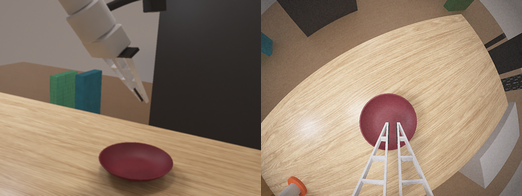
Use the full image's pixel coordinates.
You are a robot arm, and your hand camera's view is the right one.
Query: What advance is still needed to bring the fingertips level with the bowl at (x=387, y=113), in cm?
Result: 11.4 cm
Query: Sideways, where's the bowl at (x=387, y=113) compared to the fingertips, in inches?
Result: Left: 0.5 in
